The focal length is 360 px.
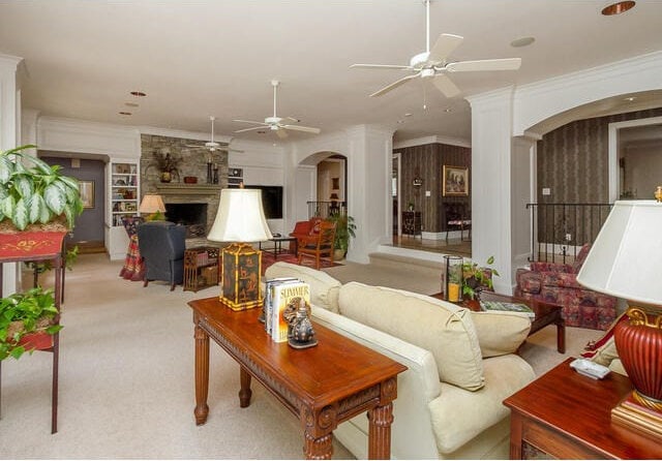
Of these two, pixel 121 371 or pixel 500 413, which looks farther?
pixel 121 371

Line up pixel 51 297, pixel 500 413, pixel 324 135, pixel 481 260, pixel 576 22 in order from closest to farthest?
pixel 500 413 < pixel 51 297 < pixel 576 22 < pixel 481 260 < pixel 324 135

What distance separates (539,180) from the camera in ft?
23.4

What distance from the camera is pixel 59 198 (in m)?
1.94

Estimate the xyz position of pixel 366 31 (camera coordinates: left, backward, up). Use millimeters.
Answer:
(-330, -3311, 1843)

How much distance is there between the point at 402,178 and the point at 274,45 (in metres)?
6.75

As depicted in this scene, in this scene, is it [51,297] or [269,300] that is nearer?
[269,300]

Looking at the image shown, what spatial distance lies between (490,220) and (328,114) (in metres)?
3.30

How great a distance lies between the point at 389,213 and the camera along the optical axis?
797 cm

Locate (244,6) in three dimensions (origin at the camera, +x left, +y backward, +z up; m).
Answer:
(0.70, -2.90, 1.81)

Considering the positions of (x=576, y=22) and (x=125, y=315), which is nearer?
(x=576, y=22)

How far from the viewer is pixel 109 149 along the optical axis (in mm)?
7398

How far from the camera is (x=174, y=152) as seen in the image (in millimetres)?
8070

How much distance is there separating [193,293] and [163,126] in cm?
432

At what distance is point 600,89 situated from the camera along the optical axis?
14.1 ft

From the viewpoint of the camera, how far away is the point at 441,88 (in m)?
3.22

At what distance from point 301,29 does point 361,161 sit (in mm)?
4352

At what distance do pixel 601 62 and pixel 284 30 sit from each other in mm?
3591

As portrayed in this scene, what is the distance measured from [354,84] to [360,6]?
6.18 feet

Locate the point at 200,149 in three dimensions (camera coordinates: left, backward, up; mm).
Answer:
(3056, -8352, 1896)

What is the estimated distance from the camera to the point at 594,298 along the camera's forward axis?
11.9 ft

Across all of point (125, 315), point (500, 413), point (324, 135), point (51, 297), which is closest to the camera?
point (500, 413)

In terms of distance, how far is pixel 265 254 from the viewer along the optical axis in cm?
805
